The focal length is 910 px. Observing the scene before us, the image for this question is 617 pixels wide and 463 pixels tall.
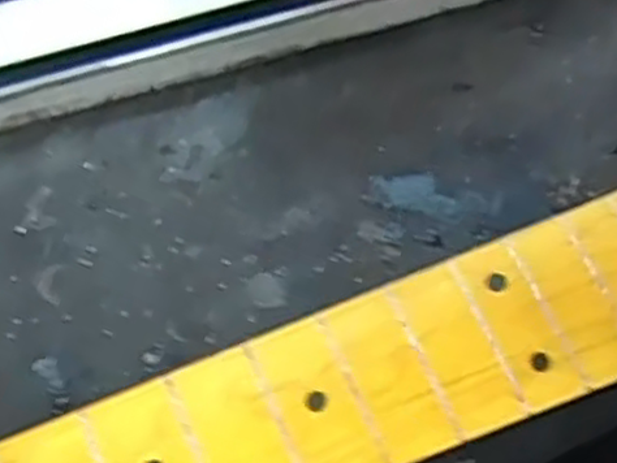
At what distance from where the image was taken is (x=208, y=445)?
24.3 centimetres

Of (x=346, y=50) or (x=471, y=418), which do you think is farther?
(x=346, y=50)

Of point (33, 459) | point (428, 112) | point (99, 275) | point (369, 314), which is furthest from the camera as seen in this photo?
point (428, 112)

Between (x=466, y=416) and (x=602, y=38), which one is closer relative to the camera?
(x=466, y=416)

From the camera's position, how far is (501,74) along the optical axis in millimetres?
334

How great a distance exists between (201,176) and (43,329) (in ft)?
0.242

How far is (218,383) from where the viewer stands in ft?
0.828

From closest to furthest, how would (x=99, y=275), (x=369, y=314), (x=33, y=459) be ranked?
(x=33, y=459)
(x=369, y=314)
(x=99, y=275)

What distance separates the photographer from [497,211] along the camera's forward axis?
0.311 metres

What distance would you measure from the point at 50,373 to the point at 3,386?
0.015m

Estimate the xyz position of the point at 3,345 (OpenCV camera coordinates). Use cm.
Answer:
(-9.7, 3.6, 28.1)

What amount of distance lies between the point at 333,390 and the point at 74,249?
4.06 inches

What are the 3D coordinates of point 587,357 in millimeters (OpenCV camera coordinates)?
(79, 36, 260)

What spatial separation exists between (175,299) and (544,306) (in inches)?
4.47

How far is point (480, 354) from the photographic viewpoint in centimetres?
25.8

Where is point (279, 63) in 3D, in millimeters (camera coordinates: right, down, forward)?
(-11, -58, 331)

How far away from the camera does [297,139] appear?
1.040 ft

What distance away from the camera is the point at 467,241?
306 millimetres

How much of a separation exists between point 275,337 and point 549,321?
0.259 feet

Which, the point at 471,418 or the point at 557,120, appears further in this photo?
the point at 557,120

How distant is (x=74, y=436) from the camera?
24.3 centimetres

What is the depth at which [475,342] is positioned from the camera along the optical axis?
0.260 meters
